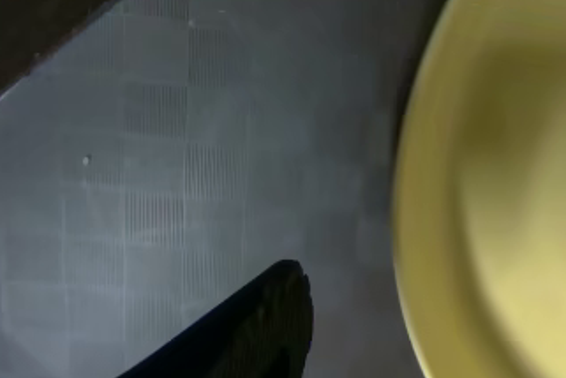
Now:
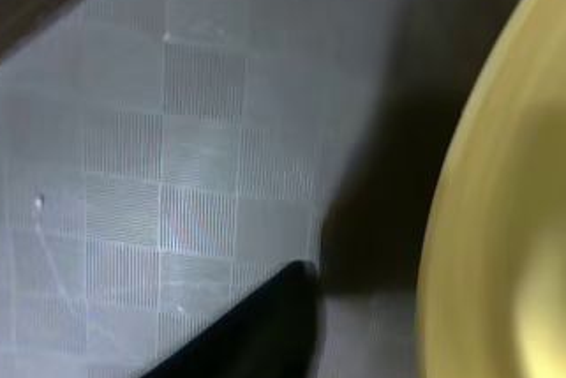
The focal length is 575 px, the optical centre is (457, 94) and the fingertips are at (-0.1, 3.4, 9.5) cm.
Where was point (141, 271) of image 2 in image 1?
[170, 215]
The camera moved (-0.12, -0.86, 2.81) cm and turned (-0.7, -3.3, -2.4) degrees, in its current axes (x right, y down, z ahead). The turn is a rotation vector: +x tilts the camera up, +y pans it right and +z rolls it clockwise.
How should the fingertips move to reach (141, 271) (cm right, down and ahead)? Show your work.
Same point in image 1: (170, 215)
Lens distortion: small
With the camera's turn undone = (170, 215) rotated by (0.7, 3.3, 2.4) degrees = (206, 193)
Disparity in y = 193 - 271 = -78 px
Pixels from centre = 193 - 94 = 99 px
Depth = (focal length · move down - pixels from centre · move ahead) / disparity = (575 · (-0.86) - 99 · 2.81) / (-78) = (-494.5 - 278.19) / (-78) = -772.69 / (-78) = 9.9 cm
Right of the camera = (x - centre x) · depth / focal length = (141 - 457) · 9.9 / 575 = -5.4 cm
Down from the camera = (y - centre y) · depth / focal length = (271 - 94) · 9.9 / 575 = 3.0 cm
From the fingertips = (right, down, depth) - fingertips = (-5.4, 3.0, 9.9) - (-0.1, 3.4, 9.5) = (-5.3, -0.4, 0.4) cm
Between the fingers? no
